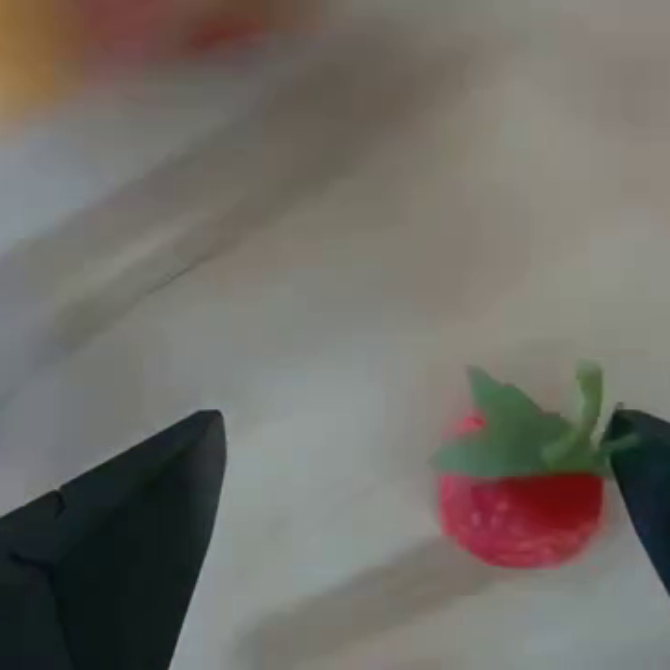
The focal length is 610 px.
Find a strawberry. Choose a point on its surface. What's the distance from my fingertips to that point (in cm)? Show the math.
Where the fingertips would meet: pixel (438, 438), depth: about 10.9 cm
Strawberry: pixel (520, 462), depth: about 12.6 cm
Ahead = object depth - fingertip depth = 12.6 - 10.9 = 1.7 cm
Right of the fingertips: about 1.9 cm
Down from the fingertips: about 0.8 cm
Straight-line distance = sqrt(ahead^2 + right^2 + down^2) = sqrt(1.7^2 + 1.9^2 + 0.8^2) = 2.7 cm
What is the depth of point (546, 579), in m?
0.15
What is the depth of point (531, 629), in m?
0.15
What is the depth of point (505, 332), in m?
0.13
